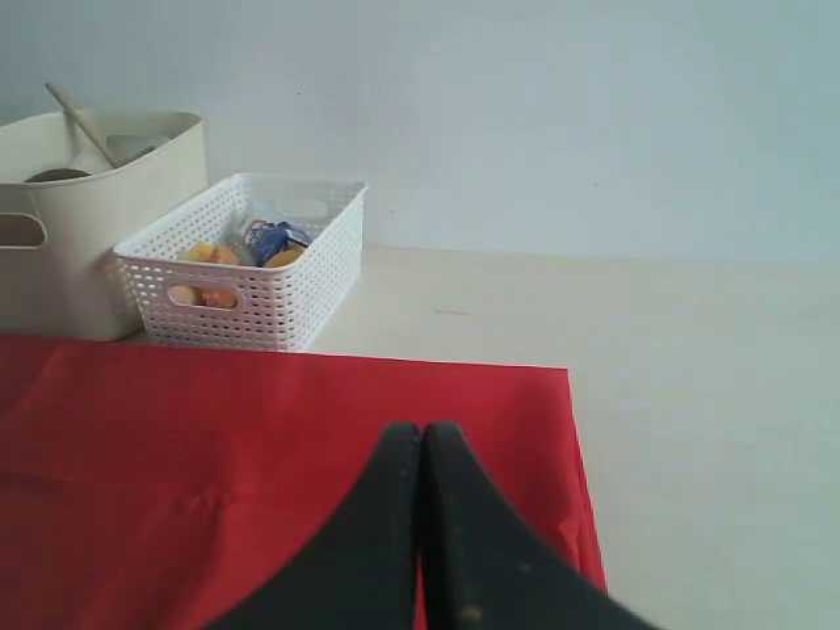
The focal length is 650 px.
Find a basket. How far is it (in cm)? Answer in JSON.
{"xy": [286, 302], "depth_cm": 48.2}
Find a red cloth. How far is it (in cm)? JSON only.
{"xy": [167, 475], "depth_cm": 38.8}
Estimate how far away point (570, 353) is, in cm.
52.6
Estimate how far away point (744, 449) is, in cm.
42.6
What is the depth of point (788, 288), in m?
0.63
